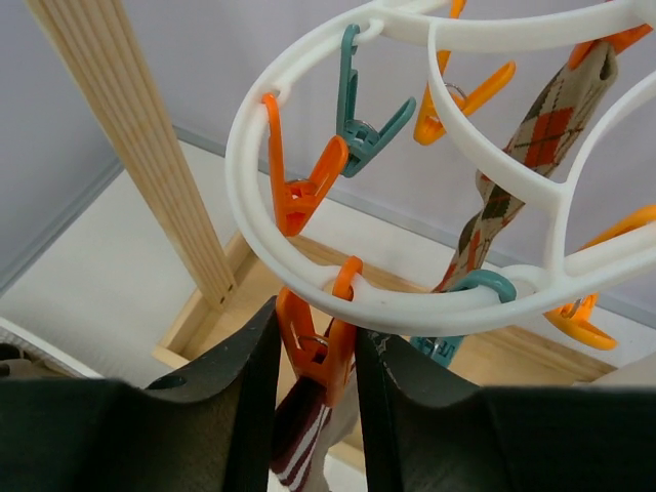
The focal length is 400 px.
Robot, how far are your fingertips from the orange clothespin at (297, 199)?
A) 3.9 centimeters
B) 6.0 centimeters
Answer:
A
